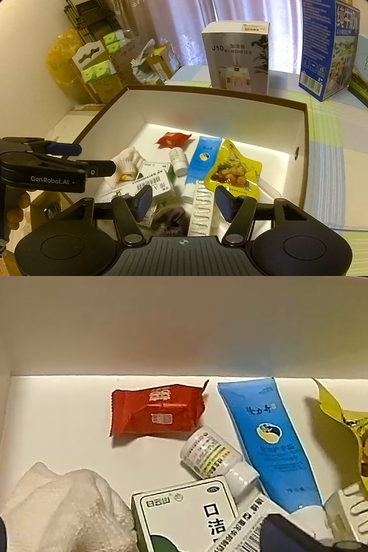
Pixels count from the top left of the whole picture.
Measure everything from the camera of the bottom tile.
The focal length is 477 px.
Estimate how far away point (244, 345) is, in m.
0.33
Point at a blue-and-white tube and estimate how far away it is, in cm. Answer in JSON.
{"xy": [275, 448], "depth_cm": 30.7}
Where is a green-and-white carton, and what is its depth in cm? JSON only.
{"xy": [186, 544], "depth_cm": 24.5}
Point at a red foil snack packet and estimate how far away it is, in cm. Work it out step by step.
Location: (158, 409)
Edges: (110, 416), (204, 408)
Size in the image = √((204 − 110)² + (416 − 408)²) = 94 px
Physical size ≈ 6.2 cm
Distance from the camera = focal length × physical size / size in the image = 477 × 6.2 / 94 = 31.5 cm
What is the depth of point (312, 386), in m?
0.35
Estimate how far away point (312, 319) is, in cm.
30.1
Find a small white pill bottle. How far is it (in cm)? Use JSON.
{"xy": [214, 460], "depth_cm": 28.2}
